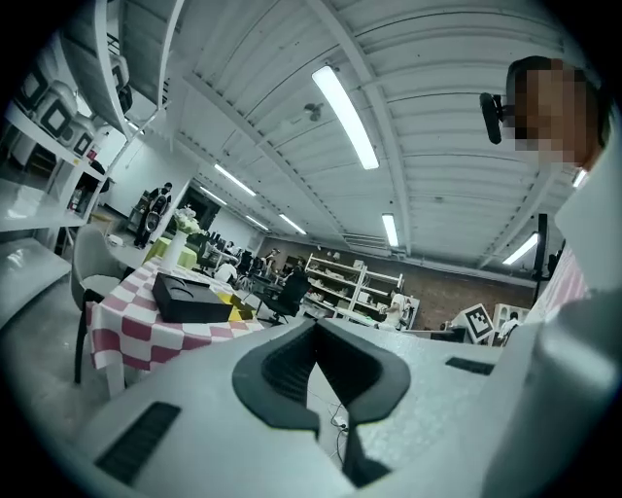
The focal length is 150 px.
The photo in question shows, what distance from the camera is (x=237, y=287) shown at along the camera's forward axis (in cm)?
398.3

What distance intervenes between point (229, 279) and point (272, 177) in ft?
9.61

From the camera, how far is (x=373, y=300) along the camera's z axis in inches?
148.90

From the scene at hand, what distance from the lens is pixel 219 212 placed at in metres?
4.52

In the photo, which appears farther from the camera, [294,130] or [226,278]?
[226,278]

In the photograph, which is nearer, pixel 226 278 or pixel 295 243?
pixel 226 278

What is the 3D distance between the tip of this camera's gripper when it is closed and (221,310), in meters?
0.56

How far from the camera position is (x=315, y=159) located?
2.37 m

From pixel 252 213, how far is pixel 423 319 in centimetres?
637.0

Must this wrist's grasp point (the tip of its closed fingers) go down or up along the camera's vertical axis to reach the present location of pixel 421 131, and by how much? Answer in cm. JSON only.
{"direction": "up", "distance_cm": 138.0}

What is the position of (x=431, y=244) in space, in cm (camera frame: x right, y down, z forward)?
(304.6, -5.3, 317.6)

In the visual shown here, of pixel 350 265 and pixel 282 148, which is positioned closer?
pixel 282 148

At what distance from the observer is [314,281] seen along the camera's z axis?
4.80 metres

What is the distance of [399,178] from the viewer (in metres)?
1.76

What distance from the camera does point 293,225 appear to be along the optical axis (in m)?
5.00

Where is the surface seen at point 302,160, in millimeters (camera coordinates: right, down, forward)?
(-179, -1614, 2498)

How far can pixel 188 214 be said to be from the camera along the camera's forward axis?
0.72 metres

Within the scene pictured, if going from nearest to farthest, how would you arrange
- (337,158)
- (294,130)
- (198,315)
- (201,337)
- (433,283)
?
1. (201,337)
2. (198,315)
3. (294,130)
4. (337,158)
5. (433,283)

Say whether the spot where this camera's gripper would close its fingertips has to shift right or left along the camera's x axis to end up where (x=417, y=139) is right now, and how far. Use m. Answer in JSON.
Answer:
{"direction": "right", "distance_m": 1.256}

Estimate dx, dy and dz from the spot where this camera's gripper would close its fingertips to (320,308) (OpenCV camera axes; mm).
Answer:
(231, 1834, 4139)

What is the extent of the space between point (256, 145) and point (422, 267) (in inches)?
196.92

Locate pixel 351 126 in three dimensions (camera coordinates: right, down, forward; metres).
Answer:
(0.401, -1.235, 1.240)

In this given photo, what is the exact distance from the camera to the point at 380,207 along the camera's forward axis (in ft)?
9.47

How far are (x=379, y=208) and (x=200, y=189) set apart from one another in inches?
215.03

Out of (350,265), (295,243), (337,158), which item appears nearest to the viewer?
(337,158)

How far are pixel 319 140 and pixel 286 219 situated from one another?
302.4 centimetres

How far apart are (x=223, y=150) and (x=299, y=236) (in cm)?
368.9
